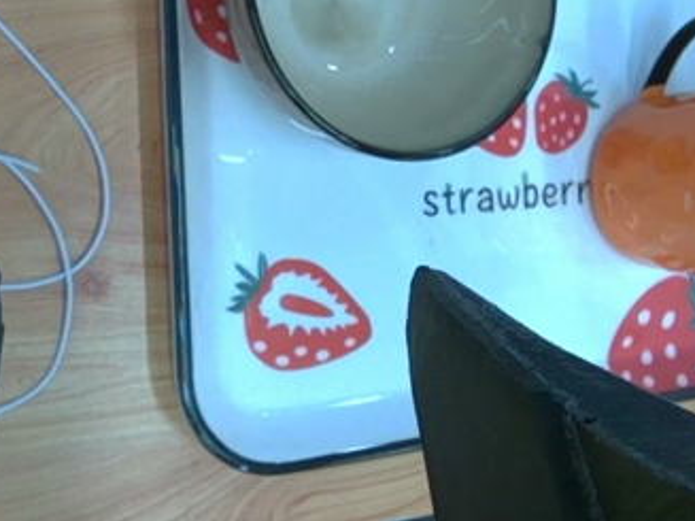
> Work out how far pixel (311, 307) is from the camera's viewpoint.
Around 0.393 m.
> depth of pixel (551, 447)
Around 0.092 m.
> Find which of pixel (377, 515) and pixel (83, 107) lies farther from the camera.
Pixel (377, 515).
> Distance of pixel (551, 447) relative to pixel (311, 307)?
Around 0.303 m.
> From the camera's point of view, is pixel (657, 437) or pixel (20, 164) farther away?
Pixel (20, 164).
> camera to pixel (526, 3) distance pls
Around 0.360 m.
